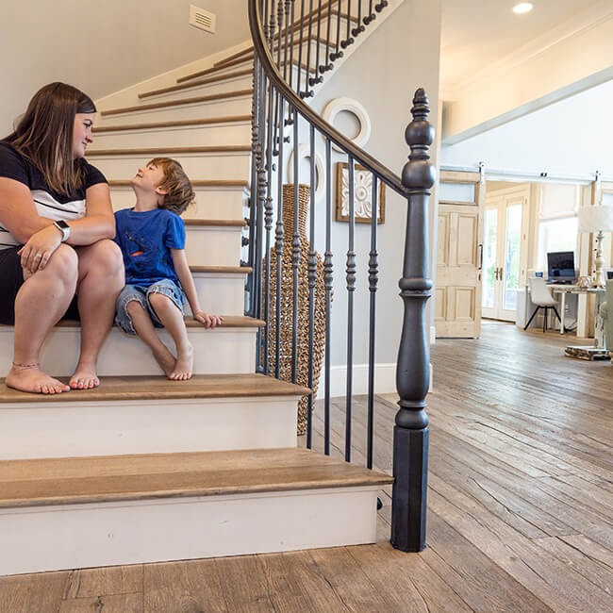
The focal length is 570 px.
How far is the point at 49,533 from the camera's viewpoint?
4.38 ft

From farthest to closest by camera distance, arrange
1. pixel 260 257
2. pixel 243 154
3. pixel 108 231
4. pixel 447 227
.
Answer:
pixel 447 227, pixel 243 154, pixel 260 257, pixel 108 231

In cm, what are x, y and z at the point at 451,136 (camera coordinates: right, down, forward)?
(190, -223, 752)

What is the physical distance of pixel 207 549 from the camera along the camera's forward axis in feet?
4.71

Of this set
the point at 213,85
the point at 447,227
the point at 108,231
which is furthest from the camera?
the point at 447,227

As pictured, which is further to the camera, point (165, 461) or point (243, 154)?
point (243, 154)

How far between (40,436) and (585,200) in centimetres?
871

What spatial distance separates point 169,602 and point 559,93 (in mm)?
6173

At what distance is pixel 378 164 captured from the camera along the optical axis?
1.63 meters

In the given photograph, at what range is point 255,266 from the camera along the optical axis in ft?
7.50

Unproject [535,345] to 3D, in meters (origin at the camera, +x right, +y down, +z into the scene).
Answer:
(2.70, 0.46, 6.78)

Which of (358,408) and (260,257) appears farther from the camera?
(358,408)

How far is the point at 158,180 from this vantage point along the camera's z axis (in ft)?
6.73

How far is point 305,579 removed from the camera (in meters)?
1.35

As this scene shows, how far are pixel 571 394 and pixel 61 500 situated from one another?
11.2 feet

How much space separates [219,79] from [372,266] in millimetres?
2499

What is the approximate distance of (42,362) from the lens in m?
1.77

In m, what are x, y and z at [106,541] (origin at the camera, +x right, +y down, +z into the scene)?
(-0.48, 0.56, 1.37)

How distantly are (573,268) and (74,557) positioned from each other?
841 centimetres

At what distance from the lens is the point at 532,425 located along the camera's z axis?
293cm

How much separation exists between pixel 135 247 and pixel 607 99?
8568mm

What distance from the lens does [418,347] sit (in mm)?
1504

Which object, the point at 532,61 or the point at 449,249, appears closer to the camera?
the point at 532,61
